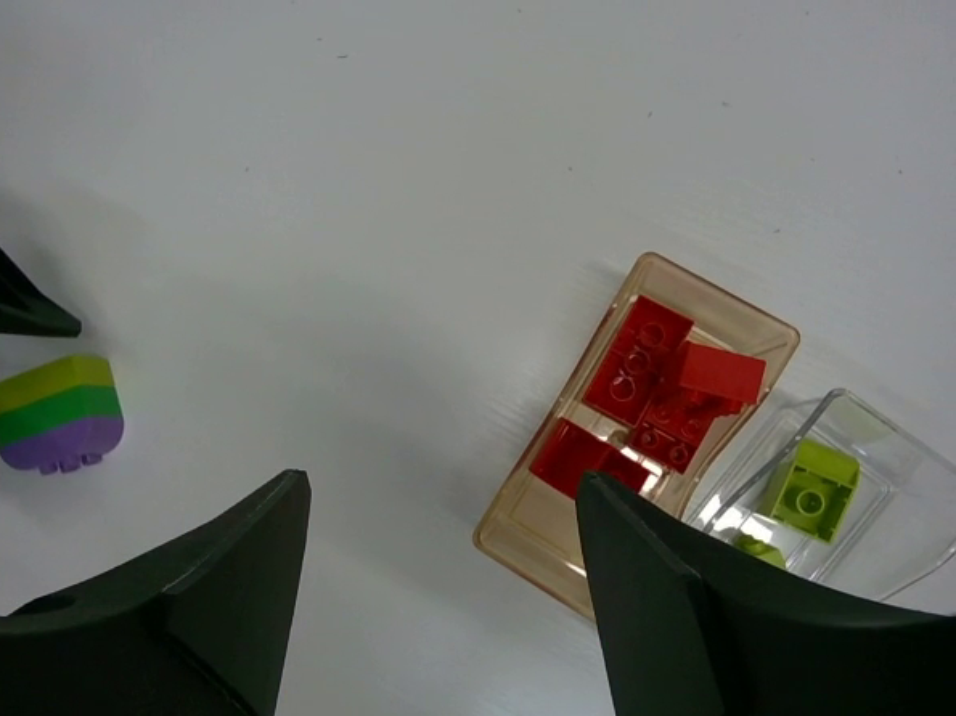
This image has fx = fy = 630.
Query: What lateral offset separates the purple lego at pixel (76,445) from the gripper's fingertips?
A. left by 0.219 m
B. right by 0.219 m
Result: A.
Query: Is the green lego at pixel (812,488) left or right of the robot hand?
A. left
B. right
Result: B.
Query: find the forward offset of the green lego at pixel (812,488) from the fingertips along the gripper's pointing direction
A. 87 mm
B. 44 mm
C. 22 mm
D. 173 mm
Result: A.
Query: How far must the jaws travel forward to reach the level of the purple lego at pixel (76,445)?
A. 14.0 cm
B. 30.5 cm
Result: A.
